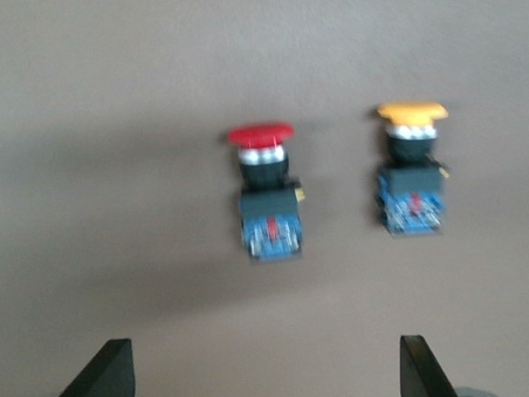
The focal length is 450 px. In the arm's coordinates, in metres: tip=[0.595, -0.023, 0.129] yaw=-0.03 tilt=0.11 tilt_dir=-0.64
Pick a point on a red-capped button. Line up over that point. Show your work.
Red-capped button: pixel (266, 204)
Spot straight below the gripper: (260, 250)
Gap right in the image: about 0.004 m
Gap up in the image: about 0.027 m
Image right, in the arm's axes = (cos(yaw), sin(yaw)) = (cos(-0.03), sin(-0.03)) = (1.000, -0.030)
Image up, in the arm's axes = (-sin(yaw), cos(yaw)) = (0.030, 1.000)
Move = gap right * image right + gap up * image up = 0.004 * (1.000, -0.030) + 0.027 * (0.030, 1.000) = (0.005, 0.027) m
New position = tip + move = (0.595, -0.023) + (0.005, 0.027) = (0.600, 0.004) m
Length of the move = sqrt(0.005^2 + 0.027^2) = 0.027 m
Lined up before moving (within 0.02 m)? 0.027 >= 0.02, so no
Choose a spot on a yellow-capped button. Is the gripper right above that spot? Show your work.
Yellow-capped button: pixel (412, 182)
Spot straight below the gripper: (260, 250)
Gap right in the image: about 0.090 m
Gap up in the image: about 0.039 m
Image right, in the arm's axes = (cos(yaw), sin(yaw)) = (cos(-0.03), sin(-0.03)) = (1.000, -0.030)
Image up, in the arm's axes = (-sin(yaw), cos(yaw)) = (0.030, 1.000)
Move = gap right * image right + gap up * image up = 0.090 * (1.000, -0.030) + 0.039 * (0.030, 1.000) = (0.091, 0.036) m
New position = tip + move = (0.595, -0.023) + (0.091, 0.036) = (0.686, 0.013) m
Length of the move = sqrt(0.091^2 + 0.036^2) = 0.098 m
Lined up (within 0.02 m)? 0.098 >= 0.02, so no
